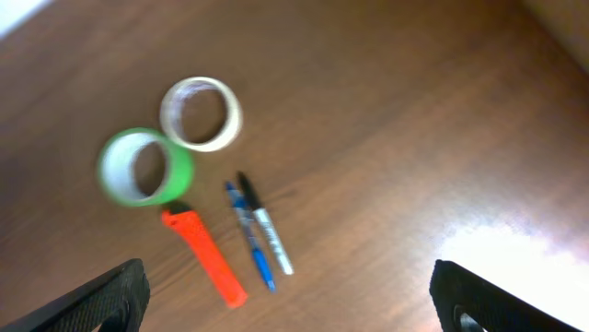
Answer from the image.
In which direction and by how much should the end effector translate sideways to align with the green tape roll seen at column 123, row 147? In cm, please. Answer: The side offset from the fingertips to the green tape roll works out to 20.2 cm to the left.
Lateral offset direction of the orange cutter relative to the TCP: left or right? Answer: With the gripper as reference, the orange cutter sits to the left.
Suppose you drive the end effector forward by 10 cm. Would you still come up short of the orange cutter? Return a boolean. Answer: true
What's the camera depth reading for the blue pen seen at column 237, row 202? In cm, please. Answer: The range from the camera to the blue pen is 37.6 cm.
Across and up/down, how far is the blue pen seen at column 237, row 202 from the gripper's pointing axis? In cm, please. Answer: To center the blue pen seen at column 237, row 202 on the tool axis, the gripper moves 7.0 cm to the left and 12.8 cm down.
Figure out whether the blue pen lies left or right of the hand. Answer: For alignment with the blue pen, the direction of travel is left.
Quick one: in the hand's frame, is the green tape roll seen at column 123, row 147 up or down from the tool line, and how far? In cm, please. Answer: The up/down offset of the green tape roll seen at column 123, row 147 from the tool axis, in the end effector's frame, is 5.6 cm down.
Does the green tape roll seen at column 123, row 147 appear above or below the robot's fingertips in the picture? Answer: The green tape roll seen at column 123, row 147 appears above the robot's fingertips in the picture.
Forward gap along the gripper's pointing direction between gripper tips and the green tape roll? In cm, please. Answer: Depth-wise, along the approach, the green tape roll lies in front of the fingers by 25.7 cm.
